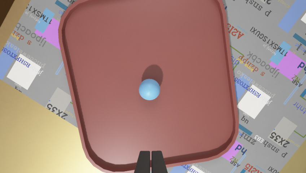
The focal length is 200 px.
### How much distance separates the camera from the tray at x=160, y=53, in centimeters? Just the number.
34.0

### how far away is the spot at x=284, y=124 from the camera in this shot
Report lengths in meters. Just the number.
0.361

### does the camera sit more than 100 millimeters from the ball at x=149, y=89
yep

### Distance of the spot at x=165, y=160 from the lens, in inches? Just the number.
14.3

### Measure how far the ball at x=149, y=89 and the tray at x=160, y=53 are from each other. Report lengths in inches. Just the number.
2.7

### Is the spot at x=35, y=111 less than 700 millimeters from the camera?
yep

